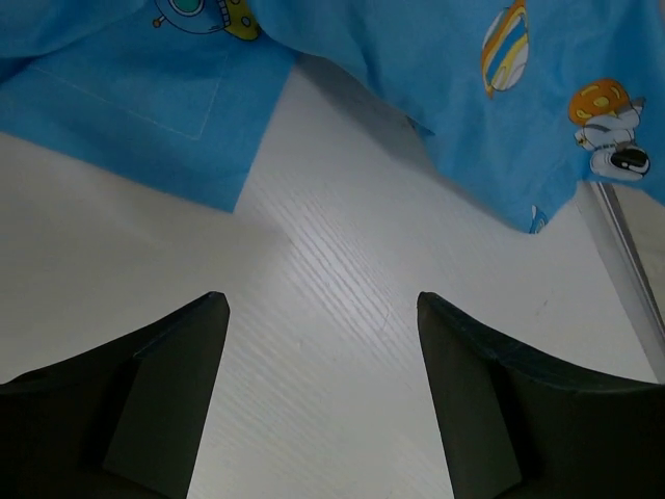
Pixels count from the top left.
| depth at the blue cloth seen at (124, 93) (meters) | 0.175 |
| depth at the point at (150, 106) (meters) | 0.179 |
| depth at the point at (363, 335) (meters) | 0.242 |
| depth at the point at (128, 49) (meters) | 0.173 |
